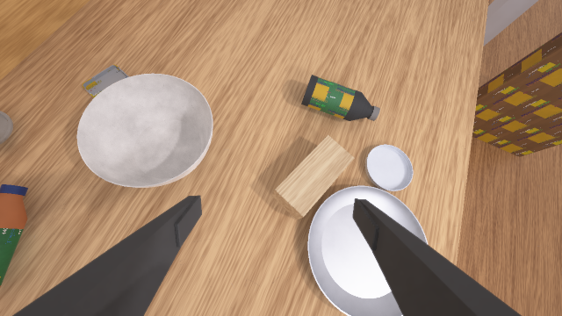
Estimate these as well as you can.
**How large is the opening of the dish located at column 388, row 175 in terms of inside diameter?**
98 mm.

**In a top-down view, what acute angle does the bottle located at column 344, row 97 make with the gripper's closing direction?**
17 degrees.

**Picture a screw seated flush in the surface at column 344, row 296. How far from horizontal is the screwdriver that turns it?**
64 degrees.

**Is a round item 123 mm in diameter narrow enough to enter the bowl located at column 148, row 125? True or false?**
True.

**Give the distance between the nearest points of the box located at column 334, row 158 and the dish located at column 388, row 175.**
44 mm.

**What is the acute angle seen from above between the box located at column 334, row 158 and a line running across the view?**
47 degrees.

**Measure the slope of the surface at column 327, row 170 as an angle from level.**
0 degrees.

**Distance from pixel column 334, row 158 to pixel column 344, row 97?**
134 mm.

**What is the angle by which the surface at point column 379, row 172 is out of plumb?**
90 degrees.

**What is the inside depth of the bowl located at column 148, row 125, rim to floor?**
93 mm.

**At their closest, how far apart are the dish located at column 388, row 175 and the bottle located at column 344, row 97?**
54 mm.

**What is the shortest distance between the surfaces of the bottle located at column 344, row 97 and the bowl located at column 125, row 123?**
193 mm.

